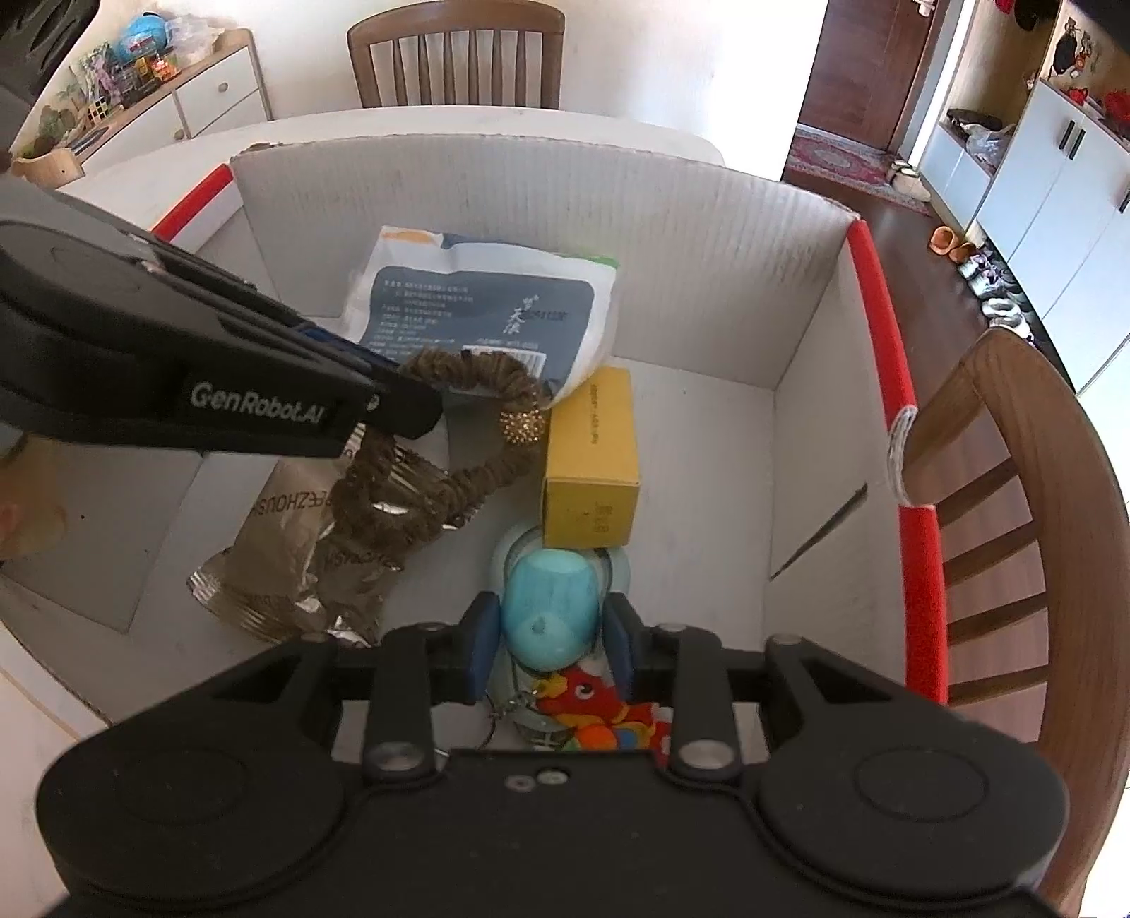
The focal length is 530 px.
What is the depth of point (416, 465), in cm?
16.9
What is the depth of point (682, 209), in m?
0.18
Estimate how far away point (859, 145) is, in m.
2.02
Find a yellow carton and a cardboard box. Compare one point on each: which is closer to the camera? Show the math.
Yellow carton: pixel (590, 495), depth ≈ 16.7 cm
Cardboard box: pixel (759, 345), depth ≈ 22.2 cm
Comparison: 16.7 < 22.2
Closer to the camera: yellow carton
